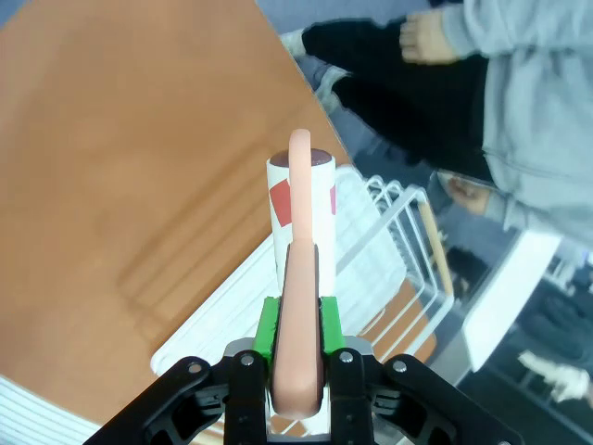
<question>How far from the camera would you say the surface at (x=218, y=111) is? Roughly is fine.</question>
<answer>Maybe 37 cm.</answer>
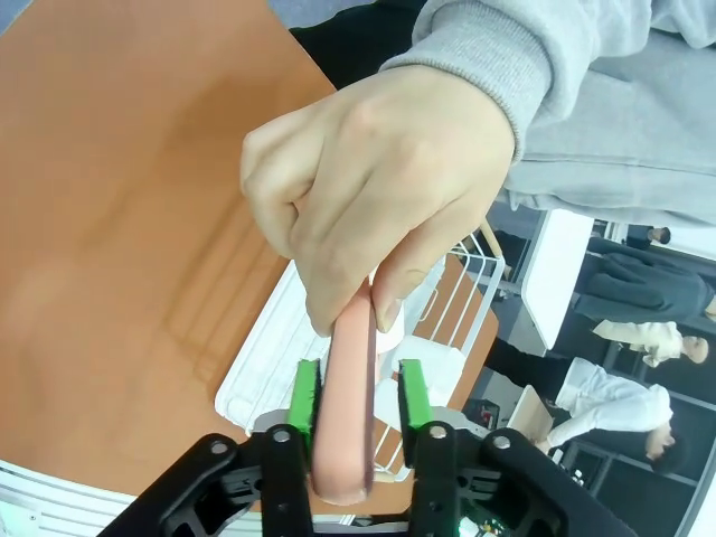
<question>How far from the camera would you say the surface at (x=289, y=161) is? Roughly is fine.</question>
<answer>Maybe 17 cm.</answer>
